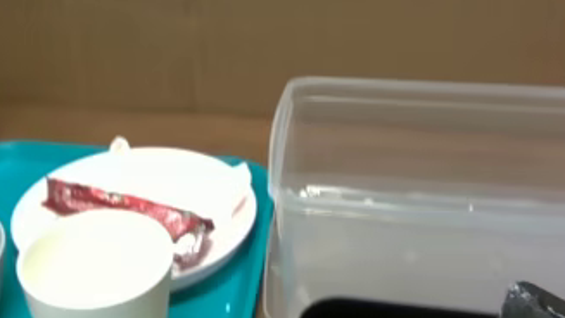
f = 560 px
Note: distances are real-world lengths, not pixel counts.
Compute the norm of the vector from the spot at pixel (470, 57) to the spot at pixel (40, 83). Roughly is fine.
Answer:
0.49 meters
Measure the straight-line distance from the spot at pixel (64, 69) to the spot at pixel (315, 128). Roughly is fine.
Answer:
0.35 meters
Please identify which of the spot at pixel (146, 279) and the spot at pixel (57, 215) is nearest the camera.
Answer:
the spot at pixel (146, 279)
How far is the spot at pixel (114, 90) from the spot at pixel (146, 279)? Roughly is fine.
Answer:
0.39 meters
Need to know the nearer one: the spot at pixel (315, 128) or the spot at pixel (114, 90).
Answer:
the spot at pixel (315, 128)
